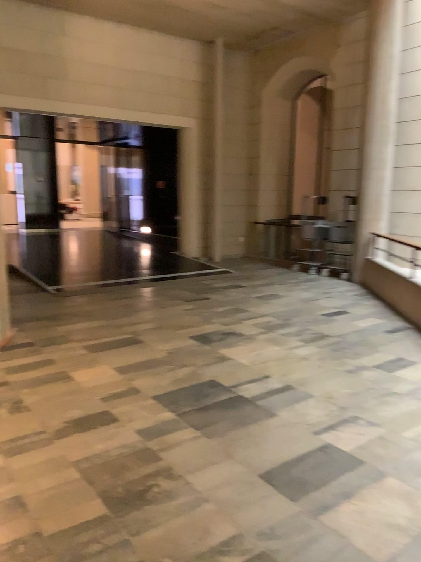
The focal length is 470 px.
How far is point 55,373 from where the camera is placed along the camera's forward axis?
3.95 meters

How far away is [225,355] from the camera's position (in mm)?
4445

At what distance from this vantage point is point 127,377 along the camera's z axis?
390 cm

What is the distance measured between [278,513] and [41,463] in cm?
135

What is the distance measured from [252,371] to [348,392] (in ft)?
2.75

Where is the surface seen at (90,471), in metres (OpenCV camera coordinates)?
(-0.67, 1.06, 2.58)

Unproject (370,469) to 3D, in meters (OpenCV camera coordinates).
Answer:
(0.89, 1.06, 2.62)

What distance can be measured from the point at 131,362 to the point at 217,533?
2292 mm

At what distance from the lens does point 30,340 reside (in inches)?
187

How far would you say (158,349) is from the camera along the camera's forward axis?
4.61 metres

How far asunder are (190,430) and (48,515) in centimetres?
105

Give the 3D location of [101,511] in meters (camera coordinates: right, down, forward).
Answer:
(-0.54, 1.12, 2.27)

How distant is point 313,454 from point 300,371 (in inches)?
52.5

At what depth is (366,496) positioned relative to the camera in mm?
2389

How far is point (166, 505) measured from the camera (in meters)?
2.31

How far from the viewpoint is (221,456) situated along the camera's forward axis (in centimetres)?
274

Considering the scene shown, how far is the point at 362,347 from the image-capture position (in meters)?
4.68
